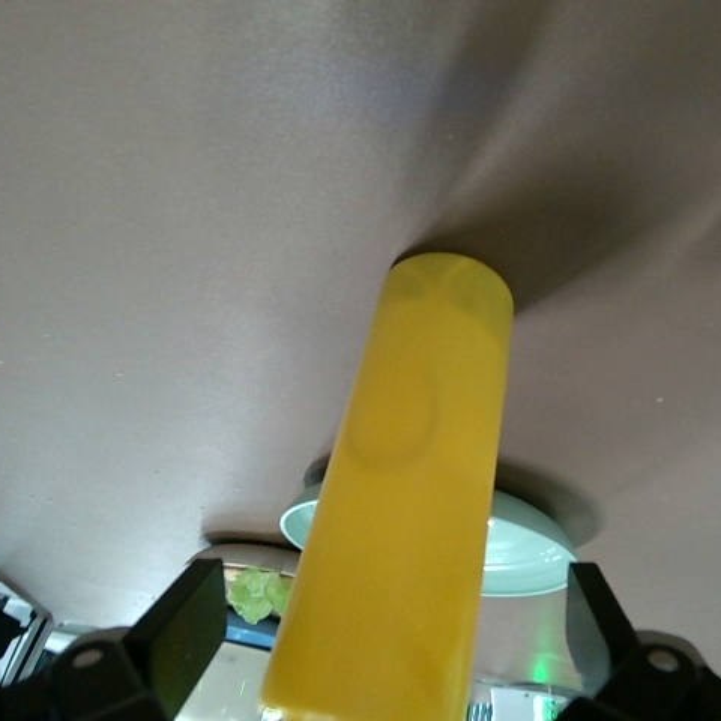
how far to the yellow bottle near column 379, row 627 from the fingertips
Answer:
0.040 m
